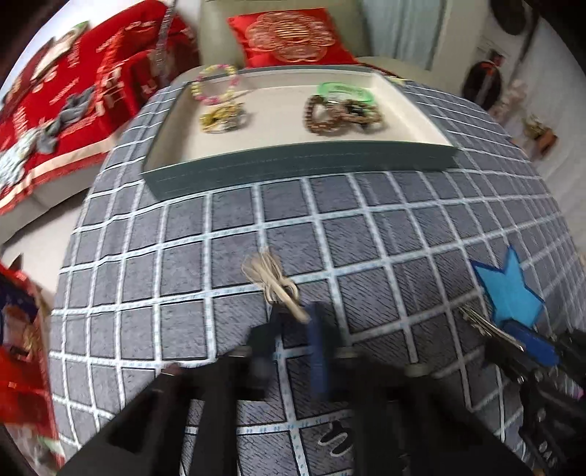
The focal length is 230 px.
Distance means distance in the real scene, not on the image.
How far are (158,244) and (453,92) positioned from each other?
950 millimetres

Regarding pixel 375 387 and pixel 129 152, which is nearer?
pixel 375 387

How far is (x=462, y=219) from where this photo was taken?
0.17 metres

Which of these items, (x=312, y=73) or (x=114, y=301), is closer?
(x=114, y=301)

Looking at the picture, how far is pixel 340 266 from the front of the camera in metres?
0.14

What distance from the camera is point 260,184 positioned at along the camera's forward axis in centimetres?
17.5

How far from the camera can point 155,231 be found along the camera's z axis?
6.09 inches

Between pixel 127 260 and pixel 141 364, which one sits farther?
pixel 127 260

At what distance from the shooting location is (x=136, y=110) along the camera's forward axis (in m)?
0.51

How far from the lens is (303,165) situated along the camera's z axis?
0.552 feet

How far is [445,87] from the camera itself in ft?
1.67

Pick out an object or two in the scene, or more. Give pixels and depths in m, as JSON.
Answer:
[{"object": "pale gold bow clip", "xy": [273, 280], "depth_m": 0.138}]

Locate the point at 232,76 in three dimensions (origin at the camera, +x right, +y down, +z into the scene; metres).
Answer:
(-0.086, -0.237, 0.232)

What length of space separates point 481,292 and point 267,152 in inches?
7.79

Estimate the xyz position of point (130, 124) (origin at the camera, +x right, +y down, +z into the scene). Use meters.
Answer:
(-0.253, -0.194, 0.237)

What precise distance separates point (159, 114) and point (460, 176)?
0.42 meters

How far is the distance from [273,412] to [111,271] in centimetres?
16.0

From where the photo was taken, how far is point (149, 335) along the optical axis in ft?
0.39
